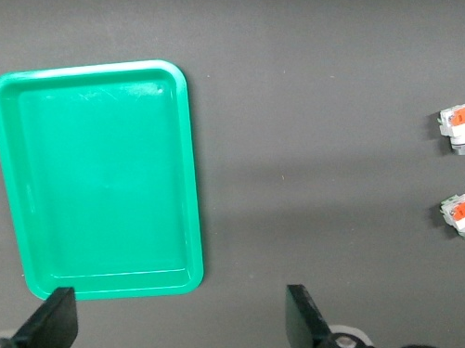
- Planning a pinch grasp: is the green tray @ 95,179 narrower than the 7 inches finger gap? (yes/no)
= No.
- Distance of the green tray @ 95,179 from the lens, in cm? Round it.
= 52
